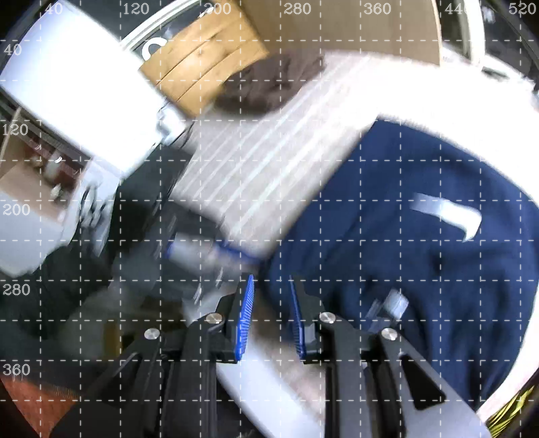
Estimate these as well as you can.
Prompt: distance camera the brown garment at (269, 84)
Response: About 33.8 centimetres

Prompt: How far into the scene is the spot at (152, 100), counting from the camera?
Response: About 47.3 centimetres

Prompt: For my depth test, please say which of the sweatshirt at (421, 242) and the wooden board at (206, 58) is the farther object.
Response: The wooden board

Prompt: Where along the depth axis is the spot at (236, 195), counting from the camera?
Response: About 30.2 centimetres

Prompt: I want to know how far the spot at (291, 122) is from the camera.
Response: About 31.1 centimetres

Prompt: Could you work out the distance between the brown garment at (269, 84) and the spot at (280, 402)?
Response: About 49.3 centimetres

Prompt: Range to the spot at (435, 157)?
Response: About 16.7 centimetres

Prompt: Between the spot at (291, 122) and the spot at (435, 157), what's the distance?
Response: About 22.7 centimetres

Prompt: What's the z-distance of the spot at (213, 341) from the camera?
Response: About 6.6 centimetres

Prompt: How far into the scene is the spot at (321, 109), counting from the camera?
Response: About 29.0 centimetres

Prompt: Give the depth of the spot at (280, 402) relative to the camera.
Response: About 15.6 centimetres

